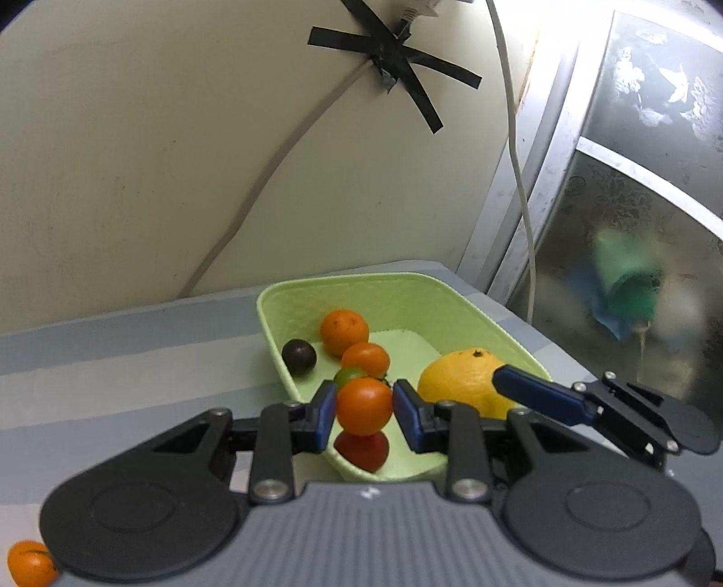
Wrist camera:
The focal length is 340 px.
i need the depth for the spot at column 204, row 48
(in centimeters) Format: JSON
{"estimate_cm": 17.8}
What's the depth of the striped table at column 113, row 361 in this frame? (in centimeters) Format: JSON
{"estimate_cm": 20.5}
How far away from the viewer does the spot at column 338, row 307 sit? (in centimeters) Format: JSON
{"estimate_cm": 28.0}
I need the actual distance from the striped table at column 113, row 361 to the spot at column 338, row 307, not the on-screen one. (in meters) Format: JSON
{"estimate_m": 0.194}
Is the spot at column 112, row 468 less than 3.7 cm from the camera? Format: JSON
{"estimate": false}
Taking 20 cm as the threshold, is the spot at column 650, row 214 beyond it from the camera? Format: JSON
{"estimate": true}
